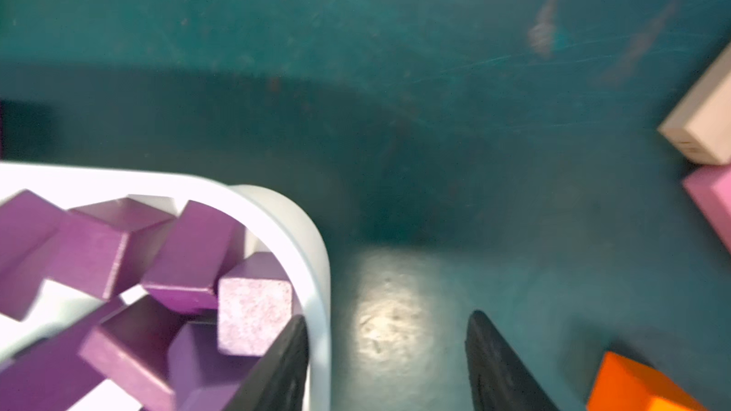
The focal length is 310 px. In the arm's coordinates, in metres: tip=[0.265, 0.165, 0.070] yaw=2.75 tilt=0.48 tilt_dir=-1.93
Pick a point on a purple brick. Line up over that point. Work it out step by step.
Purple brick: at (203, 248)
Going straight down, the gripper lands at: (384, 272)
Error right in the picture: about -0.074 m
Error up in the picture: about 0.018 m
Picture right, in the arm's axes = (cos(yaw), sin(yaw)) = (cos(2.75), sin(2.75)) = (-0.924, 0.382)
Picture up, in the arm's axes = (-sin(yaw), cos(yaw)) = (-0.382, -0.924)
Move = error right * picture right + error up * picture up = -0.074 * (-0.924, 0.382) + 0.018 * (-0.382, -0.924) = (0.062, -0.045) m
New position = tip + move = (0.265, 0.165) + (0.062, -0.045) = (0.327, 0.120) m
Length of the move = sqrt(0.062^2 + (-0.045)^2) = 0.077 m
Already lined up (within 0.02 m)? 0.077 >= 0.02, so no
